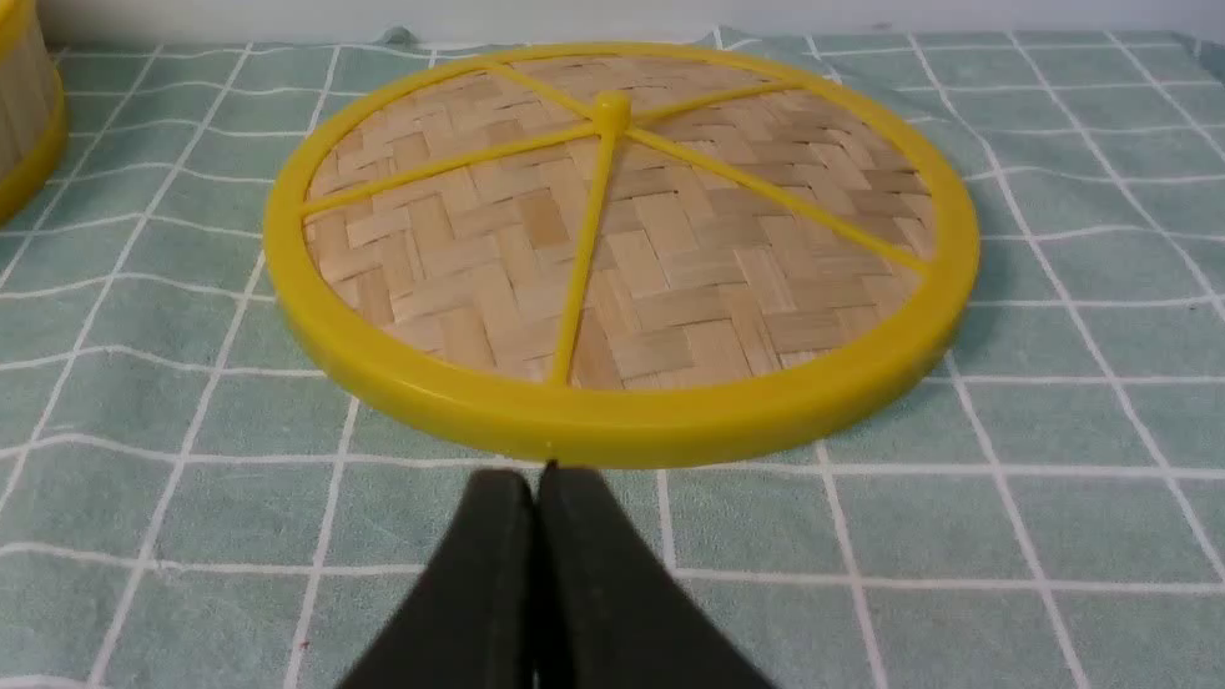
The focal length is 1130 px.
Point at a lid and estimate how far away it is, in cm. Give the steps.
Location: (624, 254)
Opposite edges: (266, 255), (979, 255)
Size in the image = 979 - 266 = 713 px
Real size ≈ 24.5 cm
Depth = focal length · real size / size in the image = 1130 · 24.5 / 713 = 38.8 cm
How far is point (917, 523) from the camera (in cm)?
31.4
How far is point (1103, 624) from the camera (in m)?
0.29
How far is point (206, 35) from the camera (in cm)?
58.5
